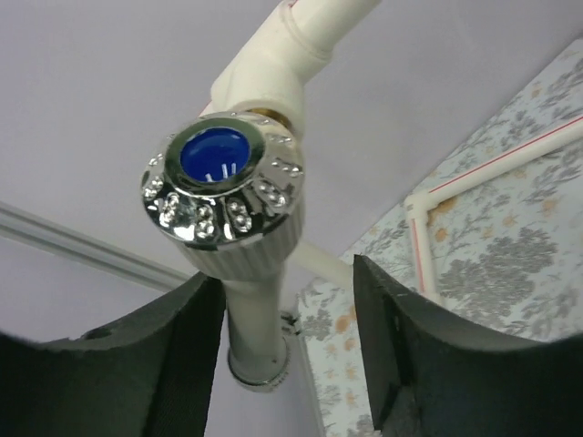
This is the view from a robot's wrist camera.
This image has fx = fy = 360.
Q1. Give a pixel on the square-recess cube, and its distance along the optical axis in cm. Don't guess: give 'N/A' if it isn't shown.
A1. N/A

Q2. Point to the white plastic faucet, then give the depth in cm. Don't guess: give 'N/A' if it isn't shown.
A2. 250,273, 8.5 centimeters

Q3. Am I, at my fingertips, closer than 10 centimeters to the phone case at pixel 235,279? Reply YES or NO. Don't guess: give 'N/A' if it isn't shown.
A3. N/A

